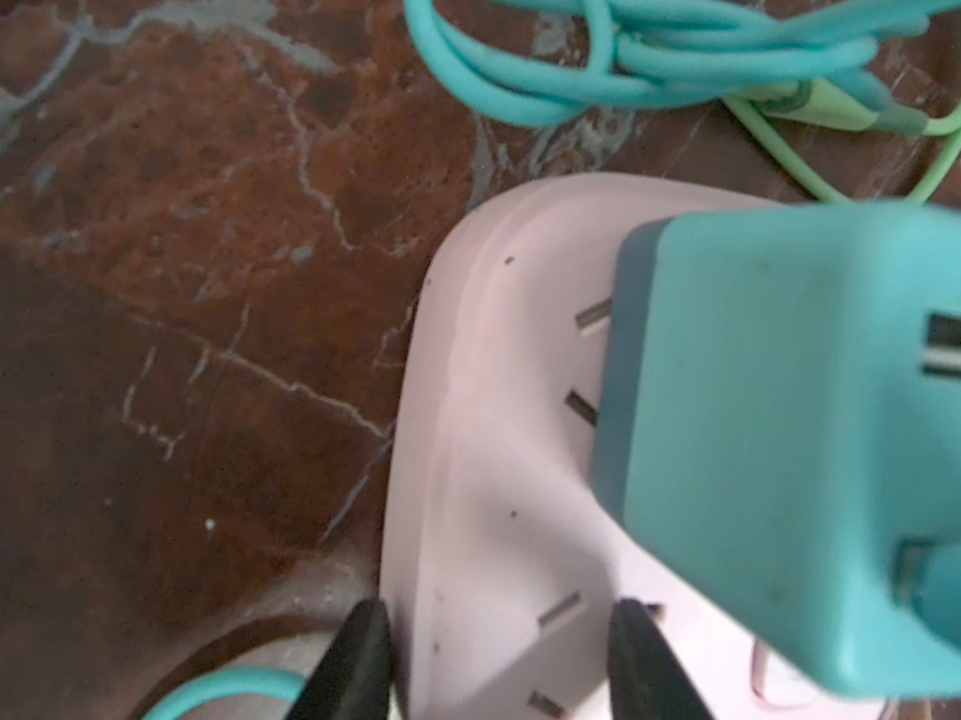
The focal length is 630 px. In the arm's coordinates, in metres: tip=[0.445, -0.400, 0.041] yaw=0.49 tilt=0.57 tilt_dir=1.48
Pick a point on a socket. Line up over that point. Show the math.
Socket: at (508, 560)
Going straight down, the gripper lands at: (494, 642)
Offset right in the picture ≈ 0.000 m
Offset up in the picture ≈ 0.013 m
Picture right, in the arm's axes = (cos(yaw), sin(yaw)) = (cos(0.49), sin(0.49)) = (0.882, 0.471)
Picture up, in the arm's axes = (-sin(yaw), cos(yaw)) = (-0.471, 0.882)
Move = offset right × picture right + offset up × picture up = 0.000 × (0.882, 0.471) + 0.013 × (-0.471, 0.882) = (-0.006, 0.011) m
Target = tip + move = (0.445, -0.400) + (-0.006, 0.011) = (0.439, -0.389) m
Length of the move = √((-0.006)² + 0.011²) = 0.013 m
Lined up already (within 0.02 m)? 0.013 < 0.02, so yes
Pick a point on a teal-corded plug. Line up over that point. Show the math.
Teal-corded plug: at (837, 358)
Going straight down, the gripper lands at: (494, 642)
Offset right in the picture ≈ 0.016 m
Offset up in the picture ≈ 0.043 m
Picture right, in the arm's axes = (cos(yaw), sin(yaw)) = (cos(0.49), sin(0.49)) = (0.882, 0.471)
Picture up, in the arm's axes = (-sin(yaw), cos(yaw)) = (-0.471, 0.882)
Move = offset right × picture right + offset up × picture up = 0.016 × (0.882, 0.471) + 0.043 × (-0.471, 0.882) = (-0.006, 0.045) m
Target = tip + move = (0.445, -0.400) + (-0.006, 0.045) = (0.439, -0.355) m
Length of the move = √((-0.006)² + 0.045²) = 0.045 m
Lined up already (within 0.02 m)? 0.045 ≥ 0.02, so no
